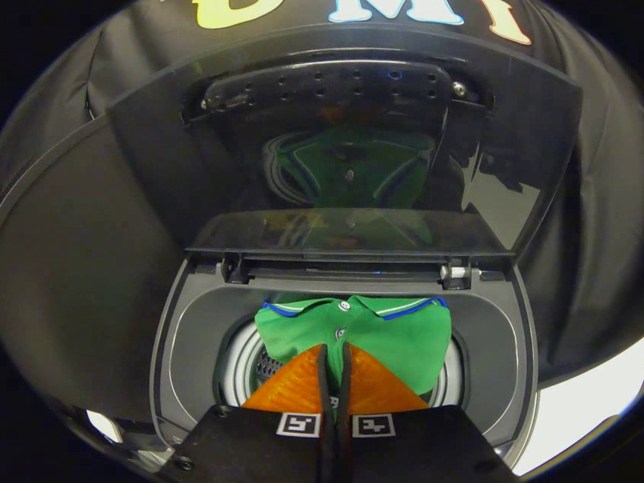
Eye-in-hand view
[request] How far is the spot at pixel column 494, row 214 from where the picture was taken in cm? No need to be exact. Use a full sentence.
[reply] In this image, the depth of the spot at pixel column 494, row 214 is roughly 17 cm.
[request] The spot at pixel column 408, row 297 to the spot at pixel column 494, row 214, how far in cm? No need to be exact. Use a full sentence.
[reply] The straight-line distance between the spot at pixel column 408, row 297 and the spot at pixel column 494, row 214 is 11 cm.
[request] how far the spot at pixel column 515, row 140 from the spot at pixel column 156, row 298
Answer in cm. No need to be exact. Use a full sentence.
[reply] The distance separating the spot at pixel column 515, row 140 and the spot at pixel column 156, row 298 is roughly 36 cm.
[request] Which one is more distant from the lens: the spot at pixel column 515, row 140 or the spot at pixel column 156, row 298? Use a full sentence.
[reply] Out of the spot at pixel column 515, row 140 and the spot at pixel column 156, row 298, the one further from the camera is the spot at pixel column 156, row 298.
